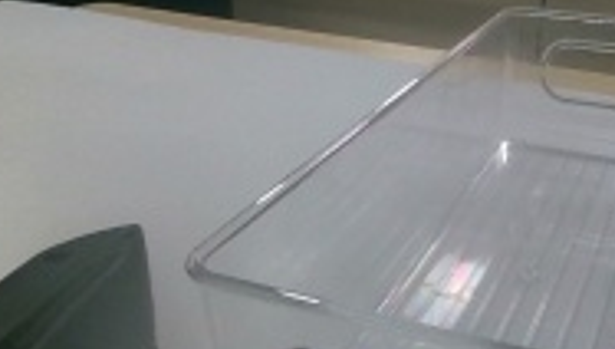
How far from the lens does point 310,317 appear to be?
0.481 feet

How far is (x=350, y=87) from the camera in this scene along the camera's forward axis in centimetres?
47.3

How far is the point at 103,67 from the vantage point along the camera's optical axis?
53.8 cm

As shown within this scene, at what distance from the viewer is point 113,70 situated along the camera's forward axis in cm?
53.2

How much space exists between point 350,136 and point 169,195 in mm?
160

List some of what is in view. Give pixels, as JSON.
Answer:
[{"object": "bin", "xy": [416, 317]}]

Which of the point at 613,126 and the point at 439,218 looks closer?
the point at 439,218

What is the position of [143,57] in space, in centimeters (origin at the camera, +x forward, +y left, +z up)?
(55.4, 11.6, 8.5)

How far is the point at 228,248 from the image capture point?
170 mm

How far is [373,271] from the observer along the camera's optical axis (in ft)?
0.834

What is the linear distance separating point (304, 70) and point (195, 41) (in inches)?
4.70

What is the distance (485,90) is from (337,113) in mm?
121

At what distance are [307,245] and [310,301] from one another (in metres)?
0.061

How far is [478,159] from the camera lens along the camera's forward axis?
34.7cm

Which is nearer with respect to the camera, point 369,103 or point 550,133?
point 550,133

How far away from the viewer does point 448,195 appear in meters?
0.317

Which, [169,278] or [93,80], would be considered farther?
[93,80]

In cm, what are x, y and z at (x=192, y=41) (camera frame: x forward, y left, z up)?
(58.8, 8.7, 10.4)
